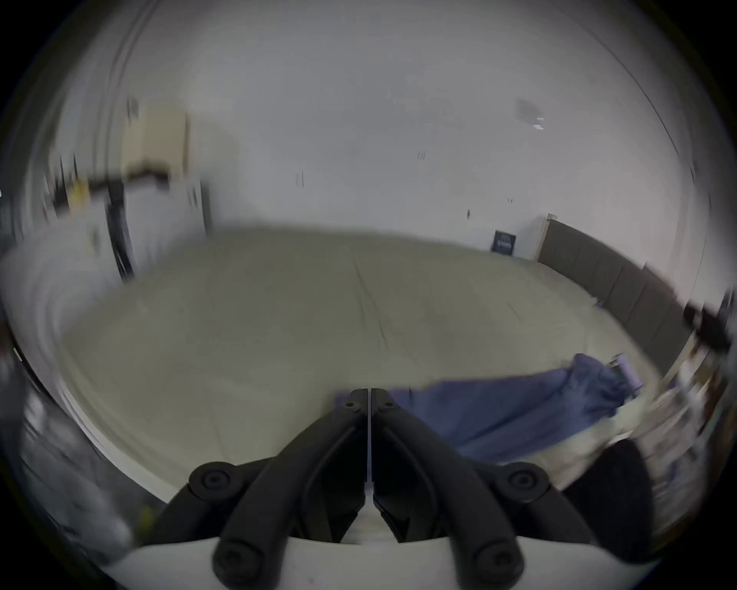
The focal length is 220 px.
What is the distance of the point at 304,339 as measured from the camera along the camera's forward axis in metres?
0.293

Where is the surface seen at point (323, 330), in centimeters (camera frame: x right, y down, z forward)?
(-6.7, 5.2, 31.4)

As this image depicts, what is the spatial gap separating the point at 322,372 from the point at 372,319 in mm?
129

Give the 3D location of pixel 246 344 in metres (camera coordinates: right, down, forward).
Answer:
(-0.164, 0.065, 0.260)

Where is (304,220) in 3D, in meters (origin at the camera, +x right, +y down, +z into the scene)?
(-0.218, -0.257, 0.696)

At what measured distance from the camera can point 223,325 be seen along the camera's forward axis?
269mm

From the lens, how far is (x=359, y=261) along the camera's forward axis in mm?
495

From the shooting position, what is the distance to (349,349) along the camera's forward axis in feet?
0.986

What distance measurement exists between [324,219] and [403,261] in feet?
1.113

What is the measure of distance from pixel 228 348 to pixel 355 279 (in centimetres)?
26.4

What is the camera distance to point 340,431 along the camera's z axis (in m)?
0.074

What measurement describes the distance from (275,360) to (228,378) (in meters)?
0.065

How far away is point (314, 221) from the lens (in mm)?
705

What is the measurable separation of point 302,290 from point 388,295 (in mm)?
162

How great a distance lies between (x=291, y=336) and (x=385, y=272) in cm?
26.5

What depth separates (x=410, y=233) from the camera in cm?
79.1

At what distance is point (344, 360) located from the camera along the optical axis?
0.931 ft

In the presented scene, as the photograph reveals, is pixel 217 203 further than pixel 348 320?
Yes

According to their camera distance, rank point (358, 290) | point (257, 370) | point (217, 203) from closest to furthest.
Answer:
point (257, 370) → point (358, 290) → point (217, 203)

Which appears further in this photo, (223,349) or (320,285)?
(320,285)

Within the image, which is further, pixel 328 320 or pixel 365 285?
pixel 365 285

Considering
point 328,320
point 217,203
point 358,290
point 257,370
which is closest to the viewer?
point 257,370

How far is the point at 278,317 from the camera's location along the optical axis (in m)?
0.310
